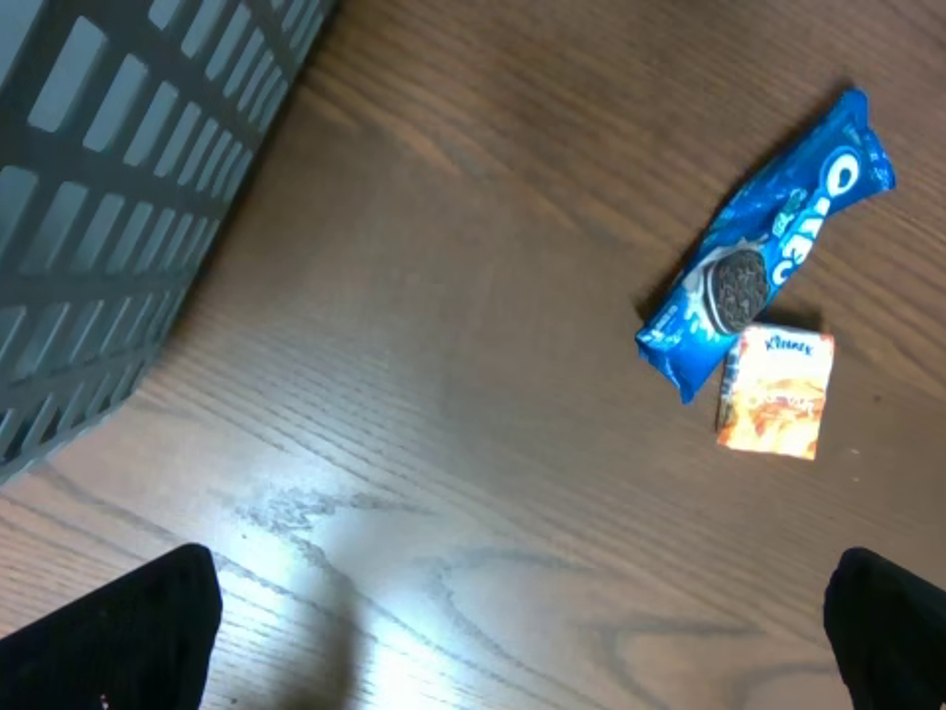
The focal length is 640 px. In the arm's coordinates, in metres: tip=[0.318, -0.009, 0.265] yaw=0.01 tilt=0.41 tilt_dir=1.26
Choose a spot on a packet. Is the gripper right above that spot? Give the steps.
Packet: at (832, 170)
Going straight down, the gripper lands at: (451, 384)
Offset right in the image ≈ 0.200 m
Offset up in the image ≈ 0.118 m
Image right, in the arm's axes = (cos(yaw), sin(yaw)) = (cos(0.01), sin(0.01)) = (1.000, 0.010)
Image up, in the arm's axes = (-sin(yaw), cos(yaw)) = (-0.010, 1.000)
Move = offset right · image right + offset up · image up = 0.200 · (1.000, 0.010) + 0.118 · (-0.010, 1.000) = (0.199, 0.120) m
Target = tip + move = (0.318, -0.009) + (0.199, 0.120) = (0.517, 0.111) m
Distance to move = √(0.199² + 0.120²) = 0.232 m
Lined up (within 0.02 m)? 0.232 ≥ 0.02, so no
